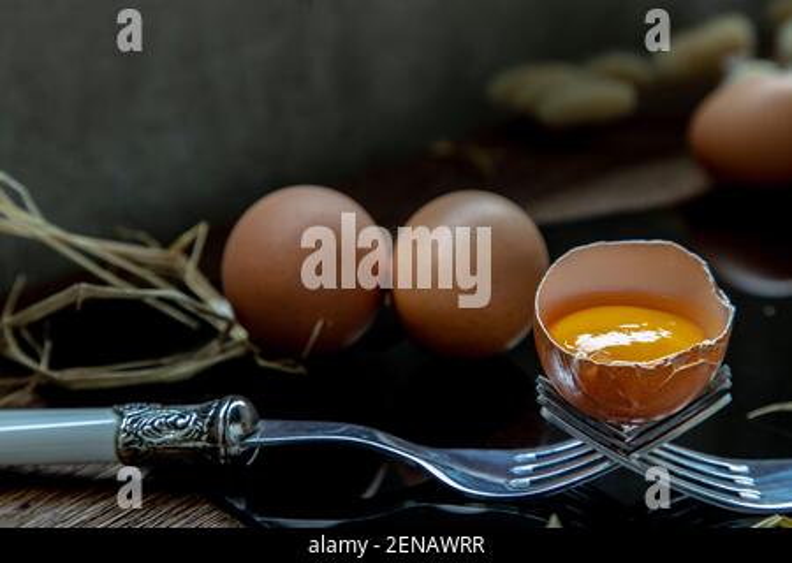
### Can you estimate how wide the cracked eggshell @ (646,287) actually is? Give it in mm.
46 mm

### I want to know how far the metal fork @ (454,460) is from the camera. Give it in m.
0.486 m

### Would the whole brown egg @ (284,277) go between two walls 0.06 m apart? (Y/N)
Y

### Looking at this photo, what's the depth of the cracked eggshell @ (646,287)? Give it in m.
0.497 m

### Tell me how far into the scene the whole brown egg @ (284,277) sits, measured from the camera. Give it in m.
0.521 m

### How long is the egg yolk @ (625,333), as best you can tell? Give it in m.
0.037 m

